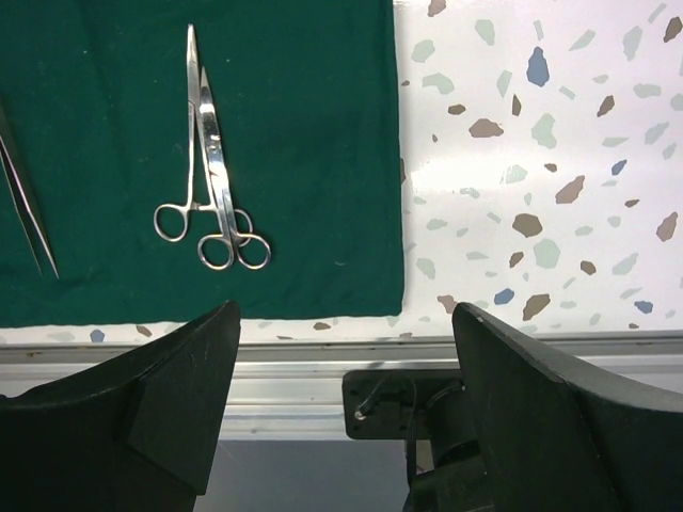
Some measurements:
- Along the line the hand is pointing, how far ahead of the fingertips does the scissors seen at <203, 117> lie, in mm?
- 159 mm from the fingertips.
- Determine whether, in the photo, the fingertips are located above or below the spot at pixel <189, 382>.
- The fingertips appear above the spot at pixel <189, 382> in the photo.
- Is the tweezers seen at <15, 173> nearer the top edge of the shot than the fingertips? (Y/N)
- Y.
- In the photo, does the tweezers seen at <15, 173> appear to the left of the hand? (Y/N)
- Y
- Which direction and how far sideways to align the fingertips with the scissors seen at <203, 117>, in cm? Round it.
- About 9 cm to the left.
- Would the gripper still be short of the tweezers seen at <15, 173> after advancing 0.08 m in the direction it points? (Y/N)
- Y
